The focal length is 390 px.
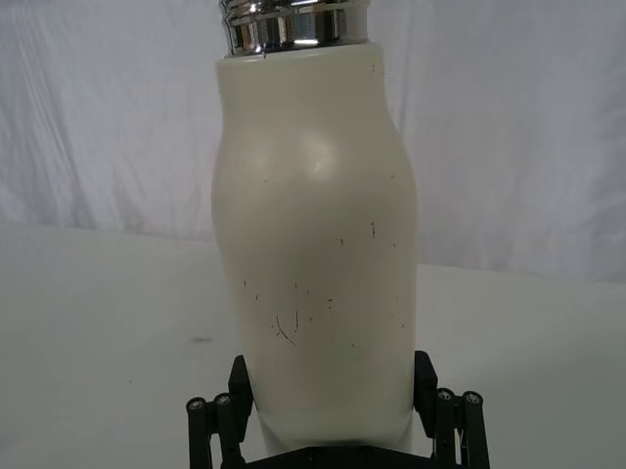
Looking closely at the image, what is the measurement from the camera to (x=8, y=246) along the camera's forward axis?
538mm

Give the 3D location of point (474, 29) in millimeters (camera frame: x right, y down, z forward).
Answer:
(143, -190, 343)

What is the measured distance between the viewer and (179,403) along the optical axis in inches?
10.26

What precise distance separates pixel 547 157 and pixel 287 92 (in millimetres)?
358

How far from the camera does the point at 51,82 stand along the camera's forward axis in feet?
1.801

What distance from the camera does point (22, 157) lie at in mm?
636

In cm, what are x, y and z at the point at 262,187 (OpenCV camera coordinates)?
(-1.4, -1.4, 10.3)

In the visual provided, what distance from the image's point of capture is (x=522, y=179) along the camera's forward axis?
0.383m

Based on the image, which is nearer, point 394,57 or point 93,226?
point 394,57

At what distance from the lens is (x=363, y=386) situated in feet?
0.437

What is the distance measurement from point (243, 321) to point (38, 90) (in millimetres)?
628

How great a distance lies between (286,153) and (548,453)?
0.716ft

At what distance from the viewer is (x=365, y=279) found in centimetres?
11.5

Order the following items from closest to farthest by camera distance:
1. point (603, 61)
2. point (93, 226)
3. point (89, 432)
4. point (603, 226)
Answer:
1. point (89, 432)
2. point (603, 61)
3. point (603, 226)
4. point (93, 226)

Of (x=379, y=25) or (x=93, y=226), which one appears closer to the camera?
(x=379, y=25)

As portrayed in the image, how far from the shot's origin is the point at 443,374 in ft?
0.860

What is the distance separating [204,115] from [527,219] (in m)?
0.392

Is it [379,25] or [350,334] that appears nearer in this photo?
[350,334]

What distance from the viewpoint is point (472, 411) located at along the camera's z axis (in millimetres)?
142

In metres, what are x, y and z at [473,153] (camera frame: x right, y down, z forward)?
(0.160, -0.088, 0.389)

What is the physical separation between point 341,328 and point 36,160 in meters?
0.709

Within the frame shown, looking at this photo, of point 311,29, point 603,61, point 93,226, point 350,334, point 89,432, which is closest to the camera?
point 311,29

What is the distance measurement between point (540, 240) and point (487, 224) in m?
0.056
